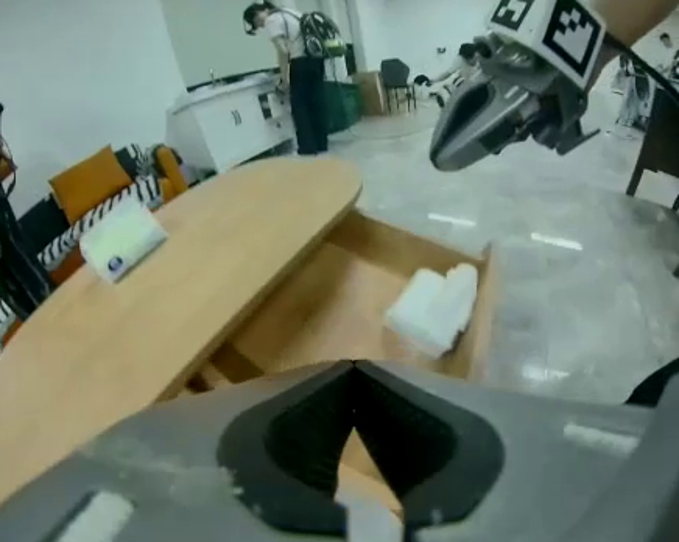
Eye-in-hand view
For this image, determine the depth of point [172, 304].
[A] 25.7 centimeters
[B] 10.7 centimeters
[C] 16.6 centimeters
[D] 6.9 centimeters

[A]

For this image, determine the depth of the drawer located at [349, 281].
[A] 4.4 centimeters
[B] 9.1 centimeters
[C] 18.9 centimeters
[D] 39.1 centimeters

[D]

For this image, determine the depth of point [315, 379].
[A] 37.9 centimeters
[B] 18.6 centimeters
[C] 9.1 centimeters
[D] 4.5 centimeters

[C]

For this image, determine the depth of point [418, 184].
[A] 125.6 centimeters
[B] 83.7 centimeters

[A]

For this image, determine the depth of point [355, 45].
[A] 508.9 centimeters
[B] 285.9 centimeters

[B]

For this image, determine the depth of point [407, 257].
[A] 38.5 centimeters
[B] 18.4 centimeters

[A]

